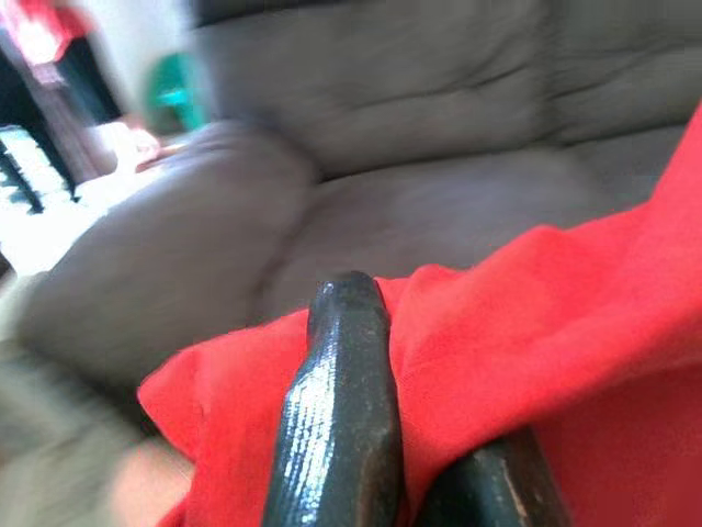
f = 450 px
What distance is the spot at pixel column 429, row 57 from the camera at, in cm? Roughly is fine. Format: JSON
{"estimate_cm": 82}
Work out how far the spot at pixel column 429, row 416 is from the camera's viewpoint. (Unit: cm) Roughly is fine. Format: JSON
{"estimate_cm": 5}
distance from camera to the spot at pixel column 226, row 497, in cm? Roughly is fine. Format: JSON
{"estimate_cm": 7}
